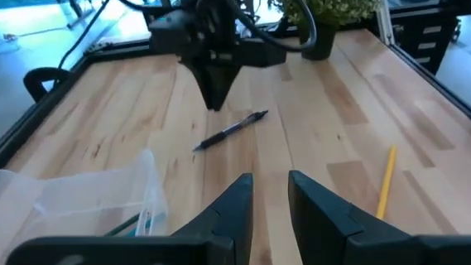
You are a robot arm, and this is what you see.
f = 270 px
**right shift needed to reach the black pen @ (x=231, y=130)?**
No

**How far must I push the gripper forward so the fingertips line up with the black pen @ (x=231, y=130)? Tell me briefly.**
Looks like 30.9 cm.

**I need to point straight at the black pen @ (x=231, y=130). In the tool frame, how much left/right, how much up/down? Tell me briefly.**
Shift 3.2 cm to the left and 8.1 cm down.

